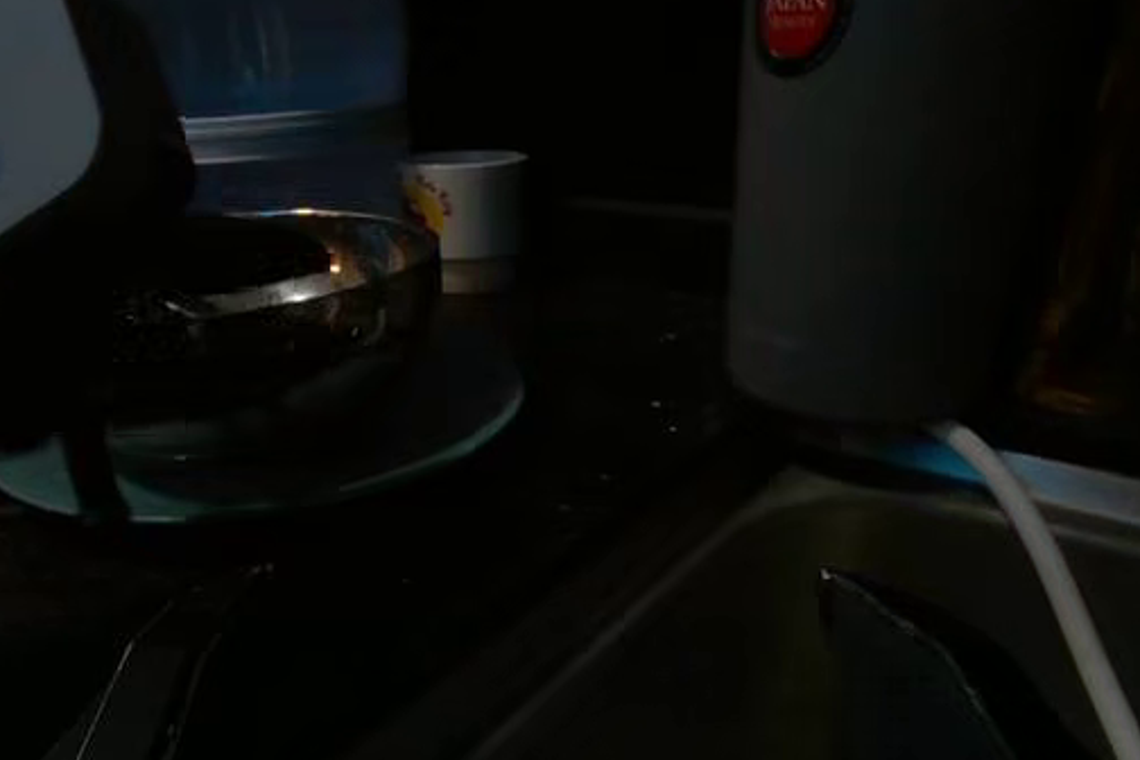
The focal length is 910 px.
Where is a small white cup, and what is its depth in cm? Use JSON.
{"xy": [462, 193], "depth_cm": 56.4}
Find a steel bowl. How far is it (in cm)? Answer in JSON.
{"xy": [272, 329], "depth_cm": 31.0}
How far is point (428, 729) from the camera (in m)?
0.258
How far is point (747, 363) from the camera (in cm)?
40.9
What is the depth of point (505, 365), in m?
0.411
